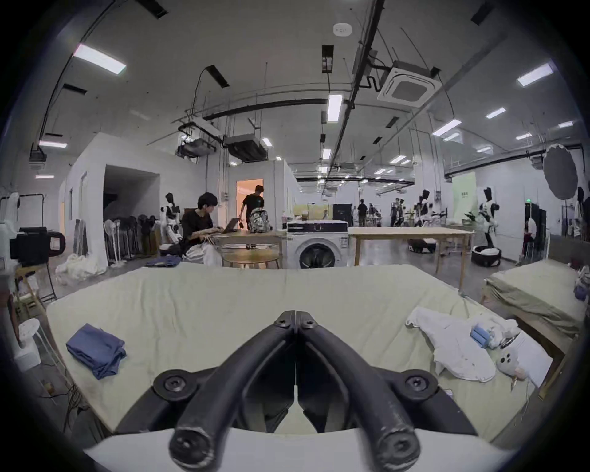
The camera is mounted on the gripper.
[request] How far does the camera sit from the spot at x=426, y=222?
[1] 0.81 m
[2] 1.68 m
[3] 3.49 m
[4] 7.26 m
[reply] [3]
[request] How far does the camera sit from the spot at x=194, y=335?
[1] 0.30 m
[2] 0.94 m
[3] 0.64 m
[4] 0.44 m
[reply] [4]
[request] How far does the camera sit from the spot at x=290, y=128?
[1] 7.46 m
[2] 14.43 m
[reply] [1]
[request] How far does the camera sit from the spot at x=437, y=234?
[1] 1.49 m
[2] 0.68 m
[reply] [1]
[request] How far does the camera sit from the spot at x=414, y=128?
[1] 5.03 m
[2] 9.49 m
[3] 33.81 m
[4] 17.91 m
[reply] [1]
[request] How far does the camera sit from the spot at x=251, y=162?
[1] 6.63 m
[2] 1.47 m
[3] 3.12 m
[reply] [1]
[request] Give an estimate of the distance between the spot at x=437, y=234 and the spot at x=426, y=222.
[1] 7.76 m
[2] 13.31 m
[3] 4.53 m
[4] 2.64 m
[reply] [4]
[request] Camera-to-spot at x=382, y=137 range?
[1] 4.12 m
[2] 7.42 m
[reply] [2]
